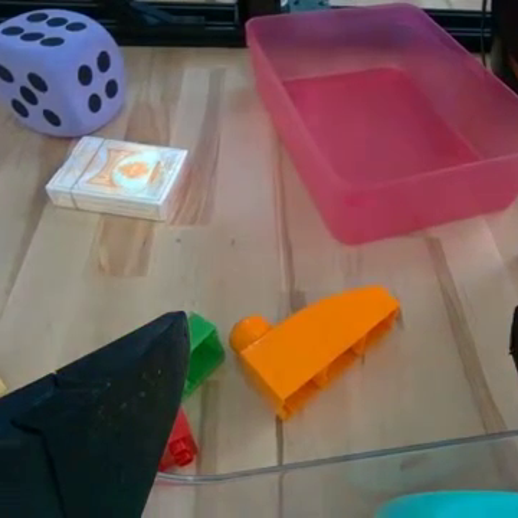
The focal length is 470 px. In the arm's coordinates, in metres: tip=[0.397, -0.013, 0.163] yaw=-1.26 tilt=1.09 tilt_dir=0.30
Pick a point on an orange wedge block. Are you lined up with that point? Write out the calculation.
Orange wedge block: pixel (317, 343)
Spot straight below the gripper: below the picture
Offset right in the picture ~ -0.009 m
Offset up in the picture ~ 0.085 m
Picture right, in the arm's axes = (cos(yaw), sin(yaw)) = (cos(-1.26), sin(-1.26)) = (0.306, -0.952)
Picture up, in the arm's axes = (-sin(yaw), cos(yaw)) = (0.952, 0.306)
Move = offset right * picture right + offset up * picture up = -0.009 * (0.306, -0.952) + 0.085 * (0.952, 0.306) = (0.078, 0.035) m
Target = tip + move = (0.397, -0.013) + (0.078, 0.035) = (0.475, 0.022) m
Distance to move = sqrt(0.078**2 + 0.035**2) = 0.085 m
Lined up (within 0.02 m)? 0.085 >= 0.02, so no
